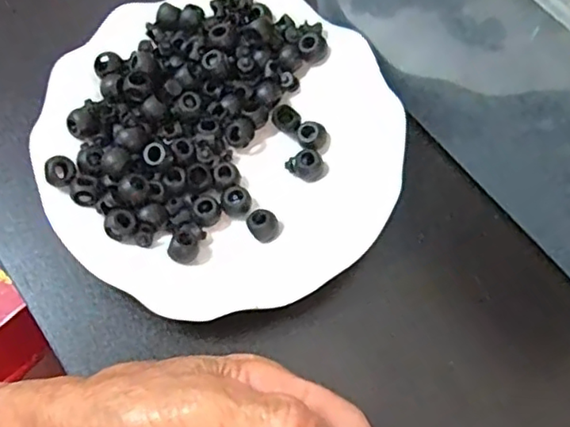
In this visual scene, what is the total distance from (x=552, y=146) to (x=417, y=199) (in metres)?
0.078

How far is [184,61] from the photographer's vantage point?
32.7cm

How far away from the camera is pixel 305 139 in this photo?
325 mm

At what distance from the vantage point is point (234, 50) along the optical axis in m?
0.328

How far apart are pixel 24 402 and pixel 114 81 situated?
0.166 m

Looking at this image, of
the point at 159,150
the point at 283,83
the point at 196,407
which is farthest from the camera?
the point at 283,83

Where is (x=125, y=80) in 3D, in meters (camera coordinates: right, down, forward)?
(-0.082, -0.068, 0.308)

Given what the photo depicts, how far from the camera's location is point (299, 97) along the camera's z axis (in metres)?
0.343

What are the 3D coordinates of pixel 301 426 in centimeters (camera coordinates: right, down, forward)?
(0.5, 7.4, 21.3)

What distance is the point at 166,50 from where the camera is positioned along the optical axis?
0.332 meters

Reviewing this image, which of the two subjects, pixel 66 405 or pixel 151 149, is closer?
pixel 66 405

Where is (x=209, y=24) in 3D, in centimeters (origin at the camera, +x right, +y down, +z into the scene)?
(-4.1, -10.3, 33.4)

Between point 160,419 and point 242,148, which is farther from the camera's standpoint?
point 242,148

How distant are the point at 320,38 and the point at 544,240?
15.2 cm

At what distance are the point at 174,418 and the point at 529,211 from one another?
0.195m

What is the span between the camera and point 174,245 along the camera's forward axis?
288 millimetres

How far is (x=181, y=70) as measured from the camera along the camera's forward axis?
12.67 inches

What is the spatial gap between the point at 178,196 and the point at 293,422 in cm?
13.8

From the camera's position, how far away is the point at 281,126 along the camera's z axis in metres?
0.328

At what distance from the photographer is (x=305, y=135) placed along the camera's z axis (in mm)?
325

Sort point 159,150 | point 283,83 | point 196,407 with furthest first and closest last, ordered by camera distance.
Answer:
point 283,83, point 159,150, point 196,407

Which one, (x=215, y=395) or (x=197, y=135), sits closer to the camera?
(x=215, y=395)

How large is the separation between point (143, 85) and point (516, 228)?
205 millimetres
